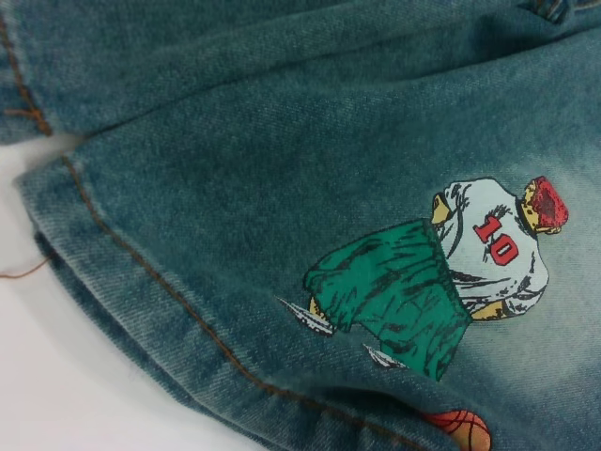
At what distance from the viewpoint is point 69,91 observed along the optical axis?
16.2 cm

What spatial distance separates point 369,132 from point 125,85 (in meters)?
0.09

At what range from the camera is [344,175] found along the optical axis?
0.669 ft

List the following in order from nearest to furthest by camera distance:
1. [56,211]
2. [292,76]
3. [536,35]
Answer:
[56,211] < [292,76] < [536,35]

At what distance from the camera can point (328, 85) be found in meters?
0.20

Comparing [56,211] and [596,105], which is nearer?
[56,211]

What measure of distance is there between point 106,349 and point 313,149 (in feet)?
0.30

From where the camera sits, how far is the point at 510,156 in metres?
0.25

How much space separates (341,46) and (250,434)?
13.5 centimetres

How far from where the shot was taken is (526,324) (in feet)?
0.76

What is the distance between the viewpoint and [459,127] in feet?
0.77

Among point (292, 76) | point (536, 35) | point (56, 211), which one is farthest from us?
point (536, 35)

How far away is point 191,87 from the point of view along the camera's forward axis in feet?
0.58

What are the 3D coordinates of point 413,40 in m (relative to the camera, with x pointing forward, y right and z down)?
(0.228, 0.047, -0.074)

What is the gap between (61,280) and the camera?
15.9cm

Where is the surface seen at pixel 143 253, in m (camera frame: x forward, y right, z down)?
(0.164, -0.043, 0.007)

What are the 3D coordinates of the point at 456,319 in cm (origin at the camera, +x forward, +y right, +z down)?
(21.6, 6.1, 3.4)

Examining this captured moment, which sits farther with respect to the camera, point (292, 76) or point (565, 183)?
point (565, 183)

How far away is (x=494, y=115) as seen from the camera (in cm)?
24.3

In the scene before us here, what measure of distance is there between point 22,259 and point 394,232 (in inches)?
4.85

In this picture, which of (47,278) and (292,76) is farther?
(292,76)

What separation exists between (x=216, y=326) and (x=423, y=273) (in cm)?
8.5
